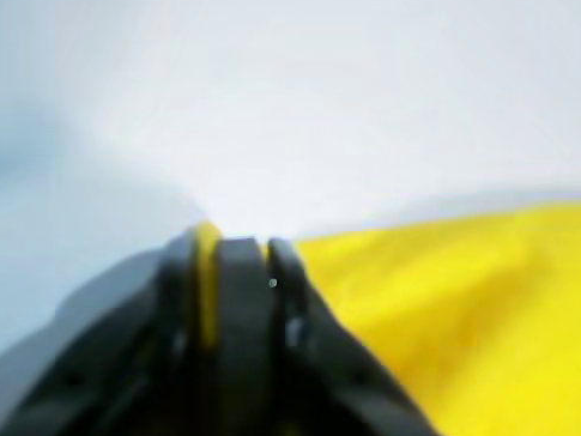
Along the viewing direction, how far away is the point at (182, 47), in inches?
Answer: Approx. 4.8 in.
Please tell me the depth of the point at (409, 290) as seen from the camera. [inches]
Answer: Approx. 4.8 in.
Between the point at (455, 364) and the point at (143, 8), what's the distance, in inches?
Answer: Approx. 3.4 in.
